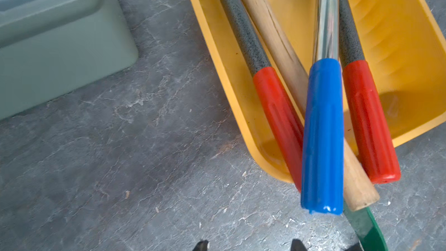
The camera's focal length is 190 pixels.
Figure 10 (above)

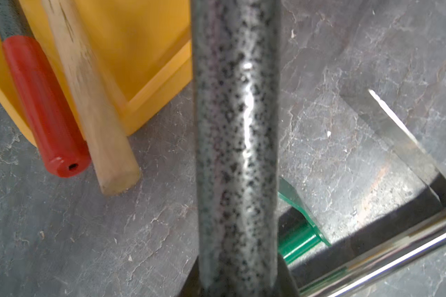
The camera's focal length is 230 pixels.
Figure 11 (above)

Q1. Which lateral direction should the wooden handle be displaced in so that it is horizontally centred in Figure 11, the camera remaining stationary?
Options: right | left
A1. right

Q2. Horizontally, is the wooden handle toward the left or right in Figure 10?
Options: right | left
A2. right

